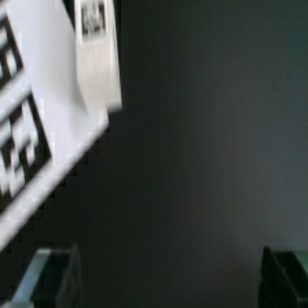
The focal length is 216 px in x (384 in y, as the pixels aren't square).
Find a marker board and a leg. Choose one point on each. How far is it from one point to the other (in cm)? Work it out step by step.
Marker board: at (28, 131), depth ≈ 19.4 cm
Leg: at (96, 55), depth ≈ 17.6 cm
Offset in the image plane ≈ 7.4 cm
Depth offset = 19.4 - 17.6 = 1.8 cm
Straight-line distance = √(offset in the image plane² + depth offset²) = √(7.4² + 1.8²) = 7.6 cm
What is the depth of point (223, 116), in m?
0.195
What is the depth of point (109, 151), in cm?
18.9
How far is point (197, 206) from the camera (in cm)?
17.7
